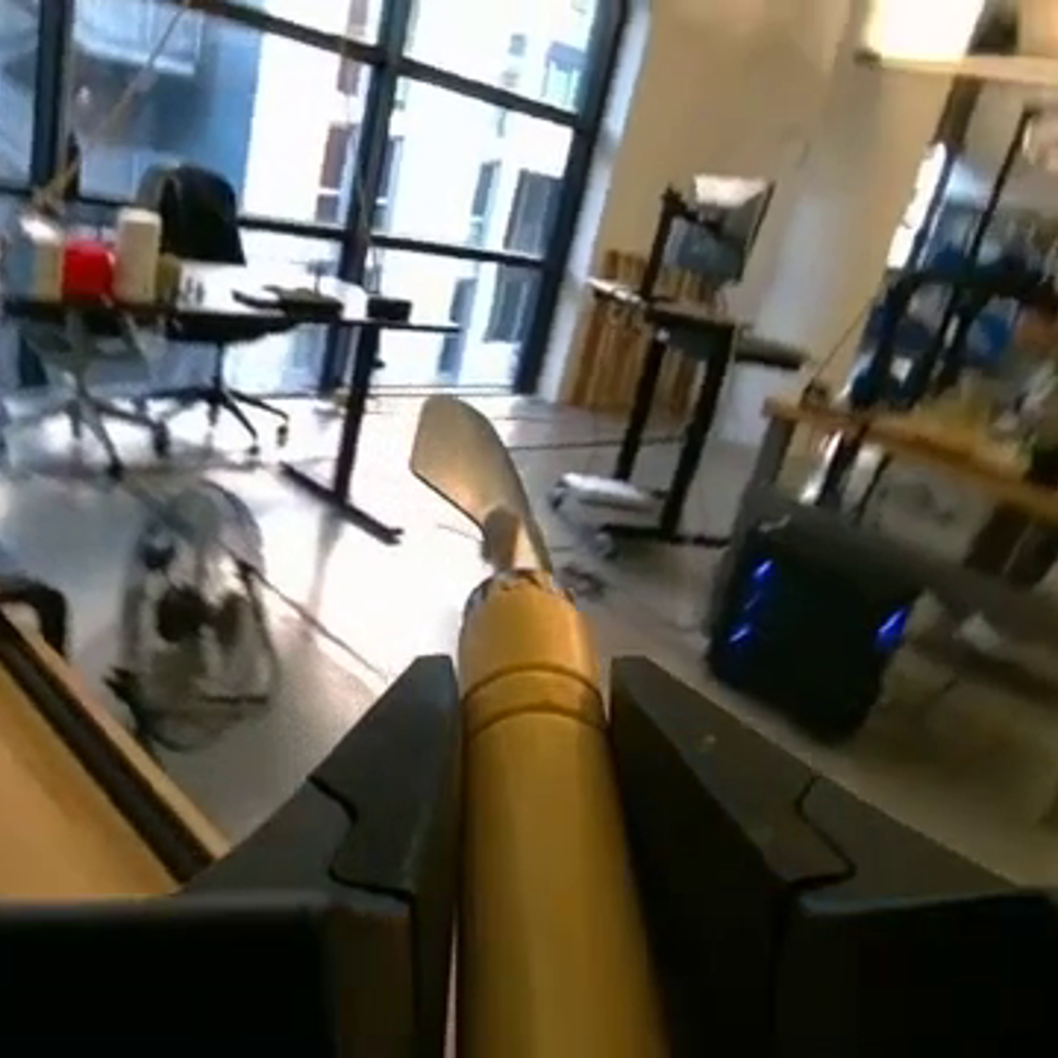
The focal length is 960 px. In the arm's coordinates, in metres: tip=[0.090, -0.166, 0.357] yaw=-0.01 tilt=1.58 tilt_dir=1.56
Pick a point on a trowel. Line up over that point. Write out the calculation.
Trowel: at (518, 662)
Spot straight below the gripper: (547, 690)
Offset right in the picture ~ -0.006 m
Offset up in the picture ~ -0.007 m, ignoring height (the point only appears above the landing spot because of the viewpoint)
Picture right, in the arm's axes = (cos(yaw), sin(yaw)) = (cos(-0.01), sin(-0.01)) = (1.000, -0.010)
Picture up, in the arm's axes = (-sin(yaw), cos(yaw)) = (0.010, 1.000)
Move = offset right * picture right + offset up * picture up = -0.006 * (1.000, -0.010) + (-0.007) * (0.010, 1.000) = (-0.006, -0.007) m
Target = tip + move = (0.090, -0.166) + (-0.006, -0.007) = (0.084, -0.173) m
Distance to move = sqrt((-0.006)**2 + (-0.007)**2) = 0.009 m
Lined up before moving (within 0.02 m)? 0.009 < 0.02, so yes
